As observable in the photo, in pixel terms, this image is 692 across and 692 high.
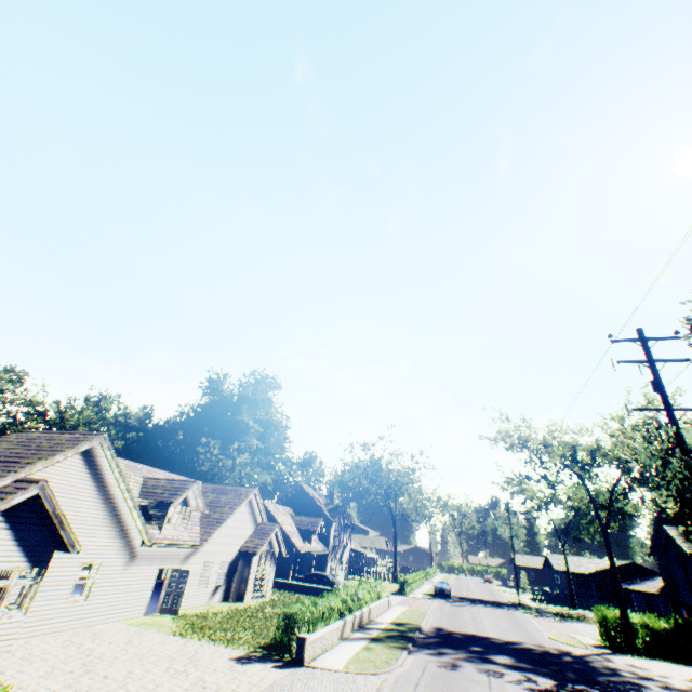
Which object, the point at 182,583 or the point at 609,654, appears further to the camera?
the point at 609,654

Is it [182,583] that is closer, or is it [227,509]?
[182,583]

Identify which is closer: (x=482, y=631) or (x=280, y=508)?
(x=482, y=631)

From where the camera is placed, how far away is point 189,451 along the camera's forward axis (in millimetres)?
63250

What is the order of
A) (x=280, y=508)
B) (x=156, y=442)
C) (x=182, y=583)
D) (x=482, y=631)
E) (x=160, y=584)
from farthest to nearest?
1. (x=156, y=442)
2. (x=280, y=508)
3. (x=160, y=584)
4. (x=482, y=631)
5. (x=182, y=583)

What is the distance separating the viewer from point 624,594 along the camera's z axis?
51.0 meters

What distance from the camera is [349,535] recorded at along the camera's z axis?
176ft

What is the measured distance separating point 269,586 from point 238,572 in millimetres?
3946

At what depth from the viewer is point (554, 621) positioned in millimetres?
33875

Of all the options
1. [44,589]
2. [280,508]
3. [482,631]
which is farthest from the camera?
[280,508]

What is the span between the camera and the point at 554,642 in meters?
24.1

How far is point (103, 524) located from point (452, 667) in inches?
702

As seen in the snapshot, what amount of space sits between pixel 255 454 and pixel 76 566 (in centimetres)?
6543

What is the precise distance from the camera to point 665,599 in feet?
114

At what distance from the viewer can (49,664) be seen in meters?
11.4

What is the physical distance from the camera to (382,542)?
73875 mm

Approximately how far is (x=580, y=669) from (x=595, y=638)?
13807 mm

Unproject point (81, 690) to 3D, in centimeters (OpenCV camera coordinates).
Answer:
(-766, 998, 1002)

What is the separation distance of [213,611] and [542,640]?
74.1 ft

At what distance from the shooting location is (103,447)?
54.1 feet

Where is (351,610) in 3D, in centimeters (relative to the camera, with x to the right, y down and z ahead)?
(39, 1726, 2259)

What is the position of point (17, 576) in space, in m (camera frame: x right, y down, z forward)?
(-11.80, 8.30, 12.44)

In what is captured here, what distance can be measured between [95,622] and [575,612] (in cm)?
5340
